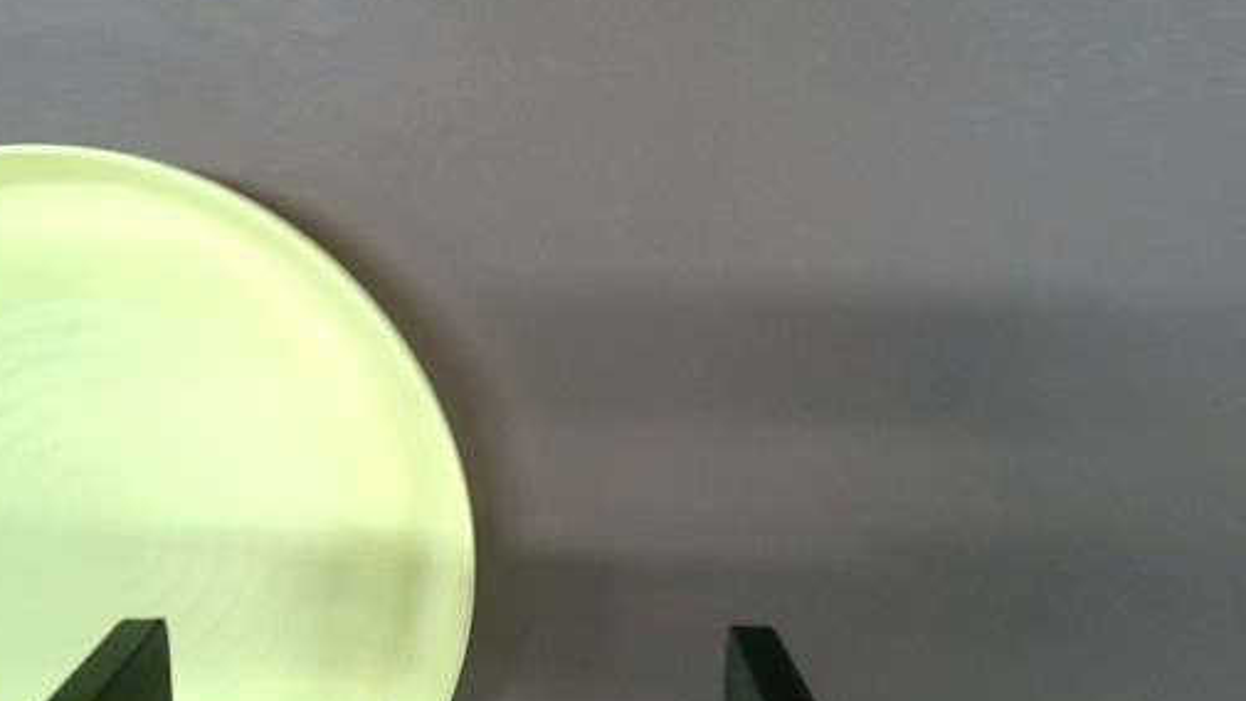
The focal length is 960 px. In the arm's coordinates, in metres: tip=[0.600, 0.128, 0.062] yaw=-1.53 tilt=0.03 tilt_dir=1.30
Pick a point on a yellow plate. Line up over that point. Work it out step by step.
Yellow plate: at (53, 391)
Where the gripper would land: (476, 545)
Error right in the picture ≈ -0.100 m
Error up in the picture ≈ 0.033 m
Picture right, in the arm's axes = (cos(yaw), sin(yaw)) = (cos(-1.53), sin(-1.53)) = (0.041, -0.999)
Picture up, in the arm's axes = (-sin(yaw), cos(yaw)) = (0.999, 0.041)
Move = error right × picture right + error up × picture up = -0.100 × (0.041, -0.999) + 0.033 × (0.999, 0.041) = (0.029, 0.101) m
Goal = tip + move = (0.600, 0.128) + (0.029, 0.101) = (0.629, 0.229) m
Distance to move = √(0.029² + 0.101²) = 0.105 m
Lined up to begin with (within 0.02 m)? 0.105 ≥ 0.02, so no
